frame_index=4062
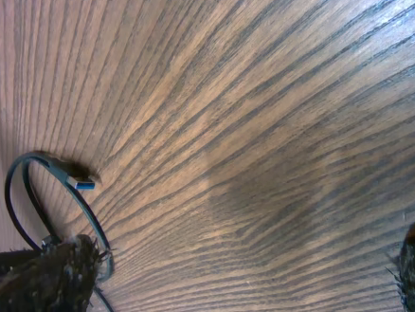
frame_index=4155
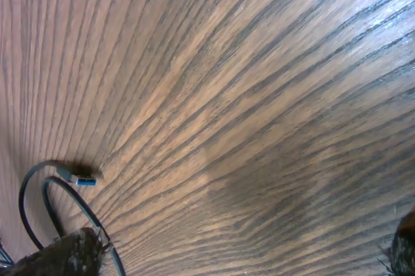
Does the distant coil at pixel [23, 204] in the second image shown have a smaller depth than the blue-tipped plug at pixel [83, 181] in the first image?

no

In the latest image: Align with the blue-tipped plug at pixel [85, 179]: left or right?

left

